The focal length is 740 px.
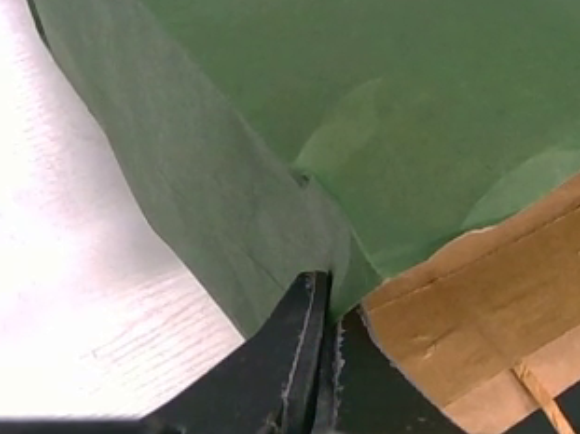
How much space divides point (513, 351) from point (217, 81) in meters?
0.138

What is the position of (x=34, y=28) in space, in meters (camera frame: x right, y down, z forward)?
(-0.118, -0.087, 0.349)

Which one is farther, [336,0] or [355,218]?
[336,0]

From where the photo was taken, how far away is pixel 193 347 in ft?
1.246

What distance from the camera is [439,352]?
0.767ft

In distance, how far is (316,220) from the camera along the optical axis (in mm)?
133

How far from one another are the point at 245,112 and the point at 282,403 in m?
0.073

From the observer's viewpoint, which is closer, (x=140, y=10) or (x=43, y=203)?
(x=140, y=10)

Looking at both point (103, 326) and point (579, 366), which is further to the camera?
point (103, 326)

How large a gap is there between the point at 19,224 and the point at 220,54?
8.90 inches

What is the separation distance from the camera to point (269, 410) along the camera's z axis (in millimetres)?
82

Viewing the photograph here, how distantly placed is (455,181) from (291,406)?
58 mm

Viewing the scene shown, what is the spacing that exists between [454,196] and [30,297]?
276mm

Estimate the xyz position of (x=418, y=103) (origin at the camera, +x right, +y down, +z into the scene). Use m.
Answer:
(0.025, -0.022, 0.139)

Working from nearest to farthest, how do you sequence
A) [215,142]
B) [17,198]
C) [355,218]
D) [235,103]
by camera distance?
[355,218], [235,103], [215,142], [17,198]

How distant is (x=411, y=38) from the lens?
0.152 m

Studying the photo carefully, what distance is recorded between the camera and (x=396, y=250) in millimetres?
117

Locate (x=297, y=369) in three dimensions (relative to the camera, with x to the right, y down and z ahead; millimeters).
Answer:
(1, 20, 95)

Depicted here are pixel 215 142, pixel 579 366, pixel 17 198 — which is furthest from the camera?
pixel 17 198

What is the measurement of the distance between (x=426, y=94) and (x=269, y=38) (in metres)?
0.037

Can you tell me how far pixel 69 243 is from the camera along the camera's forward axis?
0.357 m

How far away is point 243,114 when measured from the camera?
14.3 cm

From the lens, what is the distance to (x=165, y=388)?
14.79 inches
